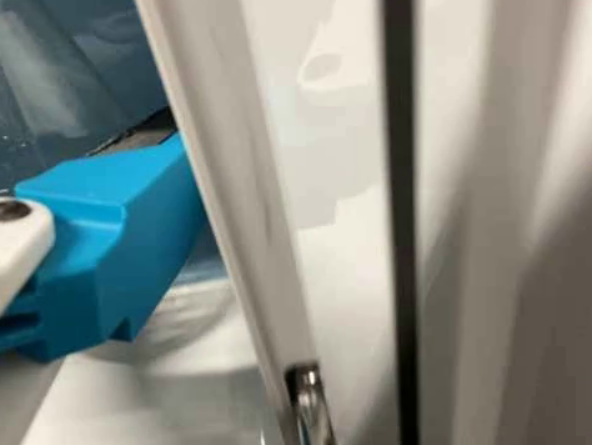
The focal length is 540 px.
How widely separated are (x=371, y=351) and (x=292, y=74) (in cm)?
4.5

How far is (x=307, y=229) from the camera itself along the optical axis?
8.8 centimetres

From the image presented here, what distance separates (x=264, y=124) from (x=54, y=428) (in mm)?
153

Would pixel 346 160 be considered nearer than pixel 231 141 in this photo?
Yes

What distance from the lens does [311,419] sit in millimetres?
133

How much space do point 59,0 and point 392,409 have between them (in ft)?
0.811

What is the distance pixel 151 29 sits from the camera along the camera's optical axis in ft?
0.248

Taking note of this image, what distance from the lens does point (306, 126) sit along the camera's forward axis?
0.069 meters

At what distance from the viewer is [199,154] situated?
88 millimetres

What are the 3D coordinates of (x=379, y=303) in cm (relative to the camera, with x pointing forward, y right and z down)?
(7.6, 1.1, 1.1)

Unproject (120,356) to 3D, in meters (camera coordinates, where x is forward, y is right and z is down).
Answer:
(0.203, -0.066, 0.050)

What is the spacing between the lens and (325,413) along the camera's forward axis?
13.2 cm

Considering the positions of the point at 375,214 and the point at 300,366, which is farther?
the point at 300,366

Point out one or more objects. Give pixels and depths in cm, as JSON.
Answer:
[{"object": "chamber floor", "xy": [151, 431], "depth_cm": 17.8}]

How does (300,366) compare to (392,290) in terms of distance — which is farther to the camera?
(300,366)

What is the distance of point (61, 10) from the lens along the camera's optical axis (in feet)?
0.836

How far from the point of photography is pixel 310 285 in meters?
0.100

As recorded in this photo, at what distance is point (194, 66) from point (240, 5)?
0.040 feet
